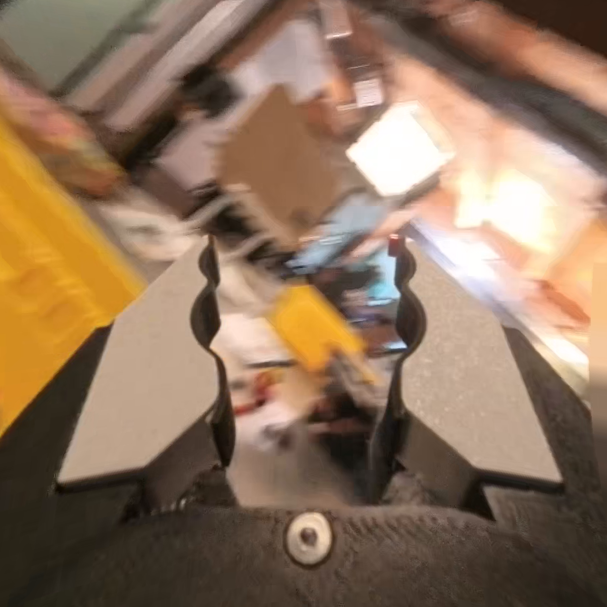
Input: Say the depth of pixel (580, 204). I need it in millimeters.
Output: 3825 mm
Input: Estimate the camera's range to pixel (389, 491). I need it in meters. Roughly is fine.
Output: 0.56 m
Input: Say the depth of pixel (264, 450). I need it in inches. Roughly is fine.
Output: 18 in
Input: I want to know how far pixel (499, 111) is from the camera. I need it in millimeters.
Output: 2715 mm
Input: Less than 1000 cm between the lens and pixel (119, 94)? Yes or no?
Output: yes
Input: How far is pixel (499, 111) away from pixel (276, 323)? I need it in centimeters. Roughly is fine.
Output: 281 cm
